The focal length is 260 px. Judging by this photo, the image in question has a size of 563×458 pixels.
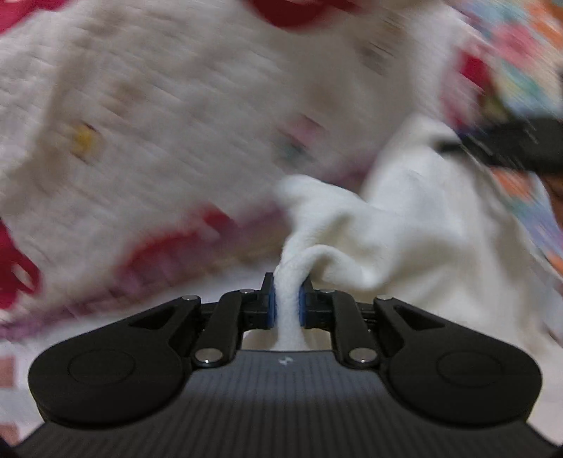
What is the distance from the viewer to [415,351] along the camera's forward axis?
59 mm

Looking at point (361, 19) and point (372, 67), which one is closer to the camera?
point (361, 19)

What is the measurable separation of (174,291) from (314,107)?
0.306m

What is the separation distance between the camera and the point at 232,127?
308 millimetres

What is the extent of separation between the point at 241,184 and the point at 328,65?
0.204 metres

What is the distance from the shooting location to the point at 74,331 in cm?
22.6

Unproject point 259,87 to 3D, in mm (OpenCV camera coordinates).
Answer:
(-33, -158, 293)

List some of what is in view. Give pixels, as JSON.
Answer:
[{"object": "floral quilt", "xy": [521, 53]}, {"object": "cream fleece garment", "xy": [405, 233]}]

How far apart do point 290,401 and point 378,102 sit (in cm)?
41.2

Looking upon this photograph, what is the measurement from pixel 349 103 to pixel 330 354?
1.183 ft

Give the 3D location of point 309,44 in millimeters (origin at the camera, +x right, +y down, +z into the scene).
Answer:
(29, -219, 283)

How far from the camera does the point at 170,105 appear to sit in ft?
0.858

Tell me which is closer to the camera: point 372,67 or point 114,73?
point 114,73

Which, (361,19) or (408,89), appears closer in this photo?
(361,19)

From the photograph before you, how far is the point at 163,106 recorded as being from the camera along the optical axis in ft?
0.850

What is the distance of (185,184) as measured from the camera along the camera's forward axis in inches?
12.72

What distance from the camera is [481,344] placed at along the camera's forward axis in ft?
0.180

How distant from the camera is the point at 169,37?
217 millimetres
